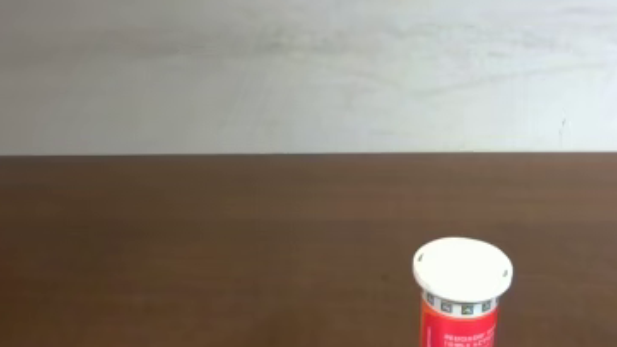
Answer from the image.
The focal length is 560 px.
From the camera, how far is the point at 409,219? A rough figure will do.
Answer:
493 millimetres
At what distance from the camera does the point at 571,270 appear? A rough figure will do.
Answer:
403 millimetres
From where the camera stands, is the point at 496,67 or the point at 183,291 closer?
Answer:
the point at 183,291
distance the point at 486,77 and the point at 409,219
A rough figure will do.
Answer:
188 millimetres
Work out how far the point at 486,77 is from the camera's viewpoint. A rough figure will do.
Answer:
577 millimetres
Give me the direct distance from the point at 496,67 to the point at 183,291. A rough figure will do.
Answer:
380 millimetres
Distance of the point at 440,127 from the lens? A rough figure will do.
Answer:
608 millimetres
